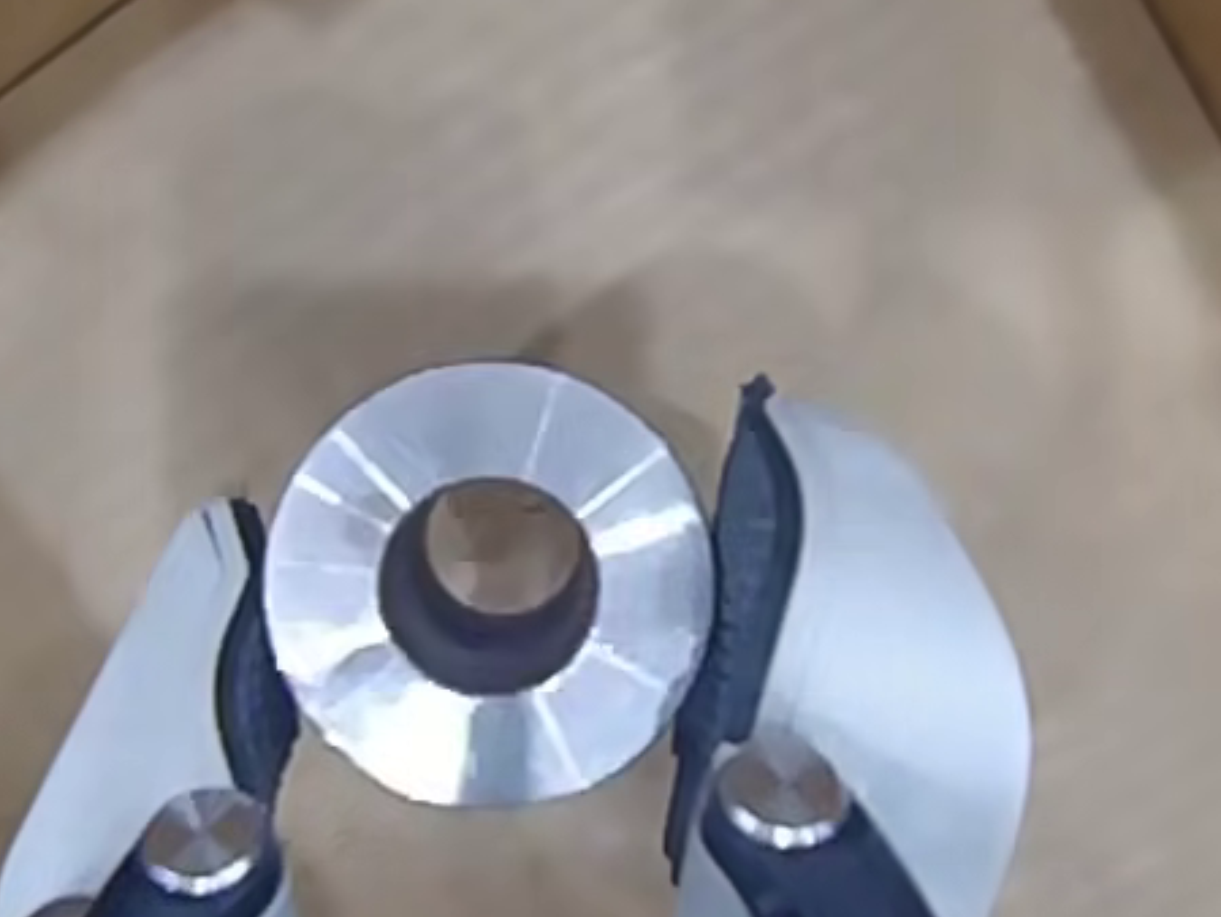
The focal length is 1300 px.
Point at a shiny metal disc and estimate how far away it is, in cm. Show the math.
Location: (489, 557)
Edges: (264, 583), (712, 583)
Size in pixels = 712 - 264 = 448 px
True size ≈ 3.8 cm
Distance = focal length * true size / size in pixels = 1300 * 3.8 / 448 = 11.0 cm
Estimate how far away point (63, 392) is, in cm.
18.3
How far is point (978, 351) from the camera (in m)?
0.18
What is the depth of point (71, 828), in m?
0.10
